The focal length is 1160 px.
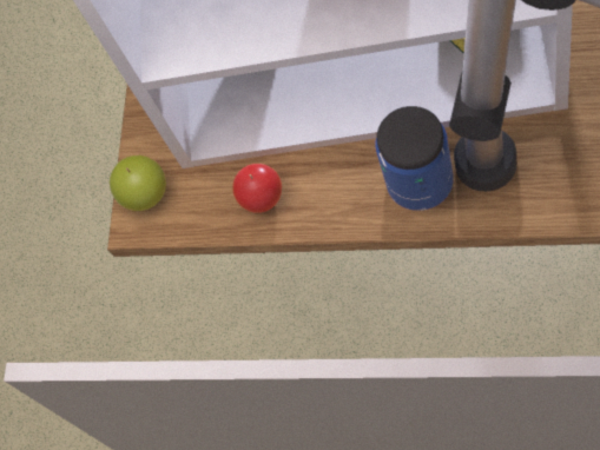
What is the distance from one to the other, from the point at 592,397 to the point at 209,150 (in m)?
0.616

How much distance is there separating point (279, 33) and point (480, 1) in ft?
1.033

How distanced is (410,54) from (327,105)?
0.432 ft

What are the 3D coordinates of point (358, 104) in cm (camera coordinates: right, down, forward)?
(7.8, -16.0, 153.8)

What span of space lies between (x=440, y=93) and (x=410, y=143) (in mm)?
175

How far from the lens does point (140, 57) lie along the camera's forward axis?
1.378m

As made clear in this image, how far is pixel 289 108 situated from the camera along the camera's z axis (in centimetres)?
155.6

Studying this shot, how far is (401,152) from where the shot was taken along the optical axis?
1371 millimetres

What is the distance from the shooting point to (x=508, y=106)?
1495 mm

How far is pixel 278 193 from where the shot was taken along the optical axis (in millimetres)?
1490

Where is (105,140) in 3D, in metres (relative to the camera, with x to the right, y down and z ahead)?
(-0.434, -0.188, 2.620)

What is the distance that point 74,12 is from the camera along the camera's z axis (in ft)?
9.106

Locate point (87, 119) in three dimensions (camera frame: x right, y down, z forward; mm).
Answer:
(-478, -238, 2651)

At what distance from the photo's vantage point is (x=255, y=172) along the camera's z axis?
4.859 ft

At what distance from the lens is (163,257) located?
2.479 m

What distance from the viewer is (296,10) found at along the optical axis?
53.75 inches
